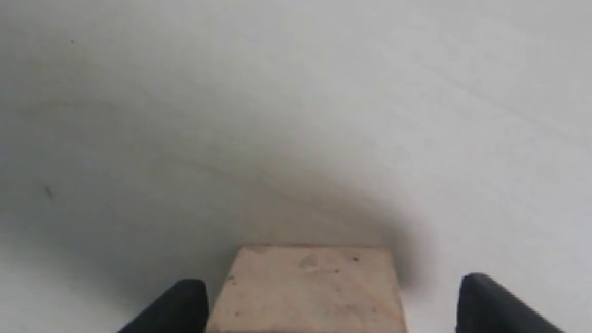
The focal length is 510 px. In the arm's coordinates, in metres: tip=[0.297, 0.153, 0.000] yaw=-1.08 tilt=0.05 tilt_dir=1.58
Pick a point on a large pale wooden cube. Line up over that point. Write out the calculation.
Large pale wooden cube: at (306, 329)
Where the gripper would land: (333, 315)
Error right in the image: about -0.005 m
Error up in the image: about 0.012 m, ignoring height (the point only appears below the landing spot because of the viewpoint)
Image right, in the arm's axes = (cos(yaw), sin(yaw)) = (cos(-1.08), sin(-1.08)) = (0.471, -0.882)
Image up, in the arm's axes = (-sin(yaw), cos(yaw)) = (0.882, 0.471)
Move = error right * image right + error up * image up = -0.005 * (0.471, -0.882) + 0.012 * (0.882, 0.471) = (0.008, 0.010) m
Goal = tip + move = (0.297, 0.153) + (0.008, 0.010) = (0.305, 0.163) m
Distance to move = sqrt(0.008^2 + 0.010^2) = 0.013 m
Already lined up (within 0.02 m)? 0.013 < 0.02, so yes
